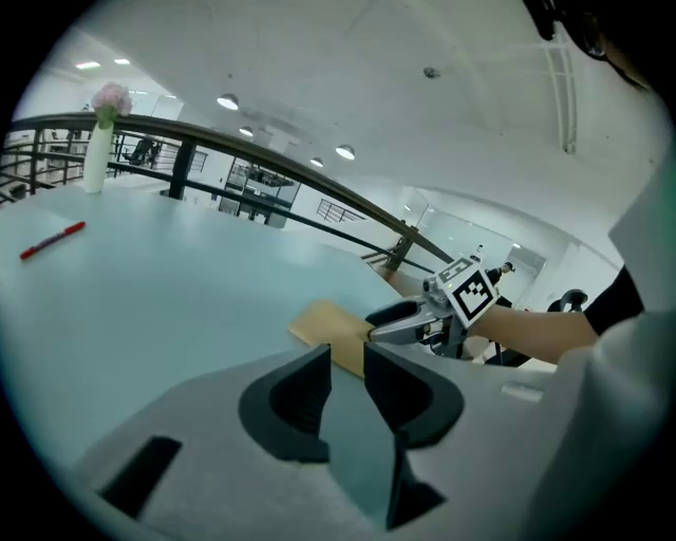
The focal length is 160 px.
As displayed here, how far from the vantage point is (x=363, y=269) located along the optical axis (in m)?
0.620

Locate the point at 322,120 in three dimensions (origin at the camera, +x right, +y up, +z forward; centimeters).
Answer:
(-66.5, 454.9, 393.1)

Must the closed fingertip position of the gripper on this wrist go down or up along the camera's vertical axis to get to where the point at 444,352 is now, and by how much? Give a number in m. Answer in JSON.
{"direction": "down", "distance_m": 0.082}

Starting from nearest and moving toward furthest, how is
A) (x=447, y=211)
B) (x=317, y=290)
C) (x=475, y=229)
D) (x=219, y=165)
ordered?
(x=317, y=290), (x=475, y=229), (x=447, y=211), (x=219, y=165)

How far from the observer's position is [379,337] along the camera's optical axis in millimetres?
222

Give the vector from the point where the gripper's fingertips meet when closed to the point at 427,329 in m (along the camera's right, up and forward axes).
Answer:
(0.108, -0.033, 0.092)

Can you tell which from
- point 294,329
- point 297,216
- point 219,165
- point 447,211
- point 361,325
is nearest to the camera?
point 294,329

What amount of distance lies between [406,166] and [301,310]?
425.8 centimetres

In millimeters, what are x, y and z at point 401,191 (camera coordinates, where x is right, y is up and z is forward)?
(1531, 2010, 3898)

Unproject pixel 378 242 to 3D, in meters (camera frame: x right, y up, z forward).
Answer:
(0.654, 0.473, 2.979)

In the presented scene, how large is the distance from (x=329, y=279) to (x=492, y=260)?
4655 mm

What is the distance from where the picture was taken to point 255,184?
6529mm

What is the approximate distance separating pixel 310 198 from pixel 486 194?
723.2cm

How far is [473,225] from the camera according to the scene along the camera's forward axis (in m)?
3.669

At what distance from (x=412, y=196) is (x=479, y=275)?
4.948 m

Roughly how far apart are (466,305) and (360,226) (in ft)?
8.602

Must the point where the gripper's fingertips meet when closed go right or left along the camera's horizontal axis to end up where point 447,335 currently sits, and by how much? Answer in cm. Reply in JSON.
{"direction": "right", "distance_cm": 14.1}

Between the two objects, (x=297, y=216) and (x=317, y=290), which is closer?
(x=317, y=290)

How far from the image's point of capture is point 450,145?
239.6cm

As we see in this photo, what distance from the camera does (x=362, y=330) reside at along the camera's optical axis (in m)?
0.247

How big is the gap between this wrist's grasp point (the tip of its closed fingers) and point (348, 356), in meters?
0.115

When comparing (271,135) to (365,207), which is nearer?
(365,207)

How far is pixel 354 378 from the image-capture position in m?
0.178

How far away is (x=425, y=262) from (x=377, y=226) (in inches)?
93.94

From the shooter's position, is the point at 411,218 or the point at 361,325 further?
the point at 411,218

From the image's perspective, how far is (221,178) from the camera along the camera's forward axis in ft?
18.287

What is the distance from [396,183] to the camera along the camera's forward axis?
372.9cm
